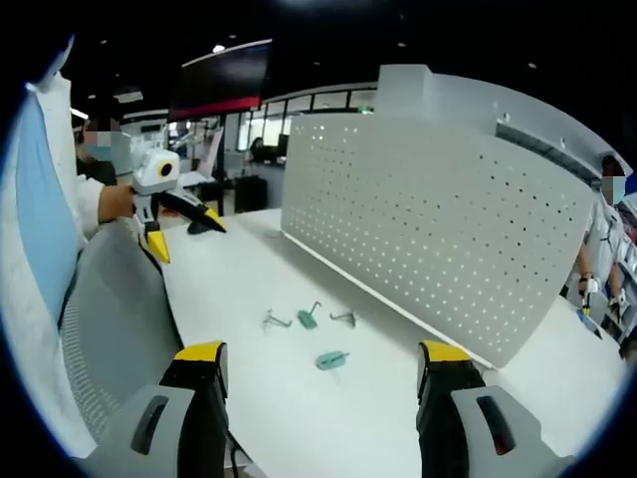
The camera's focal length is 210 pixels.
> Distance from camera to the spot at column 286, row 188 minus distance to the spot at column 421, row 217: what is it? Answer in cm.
~27.6 cm
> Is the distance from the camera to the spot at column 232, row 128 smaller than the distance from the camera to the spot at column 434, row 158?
No
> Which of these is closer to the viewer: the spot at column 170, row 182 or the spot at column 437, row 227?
The spot at column 170, row 182
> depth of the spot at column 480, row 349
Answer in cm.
~28.2 cm
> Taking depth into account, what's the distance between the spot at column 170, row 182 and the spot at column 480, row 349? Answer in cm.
~62.4 cm
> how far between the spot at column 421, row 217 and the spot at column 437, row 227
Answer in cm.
~3.4 cm
